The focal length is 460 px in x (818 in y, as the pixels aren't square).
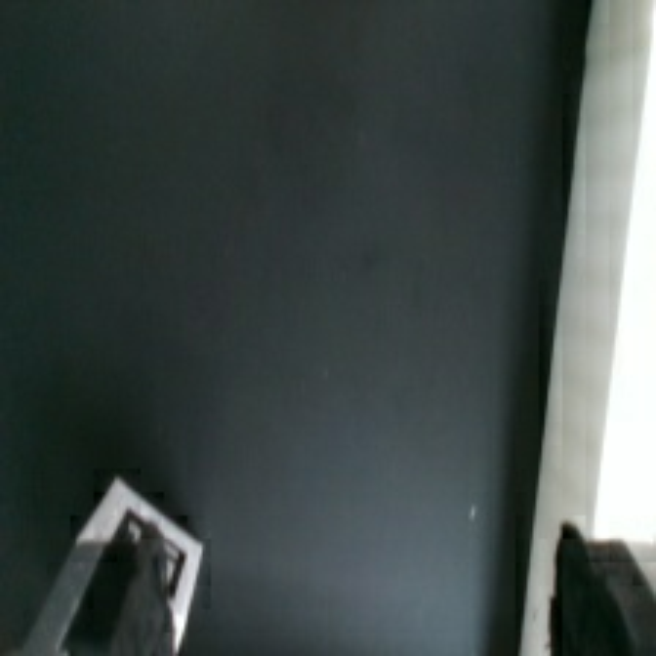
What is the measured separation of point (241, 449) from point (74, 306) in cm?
5.8

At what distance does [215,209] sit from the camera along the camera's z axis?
149mm

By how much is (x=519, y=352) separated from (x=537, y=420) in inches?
0.62

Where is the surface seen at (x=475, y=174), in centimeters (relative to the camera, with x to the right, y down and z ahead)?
(4.9, -2.9, 15.8)

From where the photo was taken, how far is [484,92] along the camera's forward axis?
156 millimetres

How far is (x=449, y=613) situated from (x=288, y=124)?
113mm

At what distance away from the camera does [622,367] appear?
139 millimetres

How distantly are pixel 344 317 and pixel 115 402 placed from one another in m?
0.08

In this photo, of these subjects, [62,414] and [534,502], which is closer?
[62,414]

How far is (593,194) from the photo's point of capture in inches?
5.99

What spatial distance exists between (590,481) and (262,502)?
0.10 metres

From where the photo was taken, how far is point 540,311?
0.16m

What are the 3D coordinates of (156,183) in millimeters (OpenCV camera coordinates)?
(-55, -25, 146)

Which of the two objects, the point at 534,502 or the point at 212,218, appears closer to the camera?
the point at 212,218

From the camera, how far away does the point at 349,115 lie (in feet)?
0.50

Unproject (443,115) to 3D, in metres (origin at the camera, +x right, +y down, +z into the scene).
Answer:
(0.037, -0.039, 0.155)

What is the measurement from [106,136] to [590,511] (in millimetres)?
162

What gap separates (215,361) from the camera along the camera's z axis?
5.99 inches

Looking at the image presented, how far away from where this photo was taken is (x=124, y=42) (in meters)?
0.14

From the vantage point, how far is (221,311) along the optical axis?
0.496ft
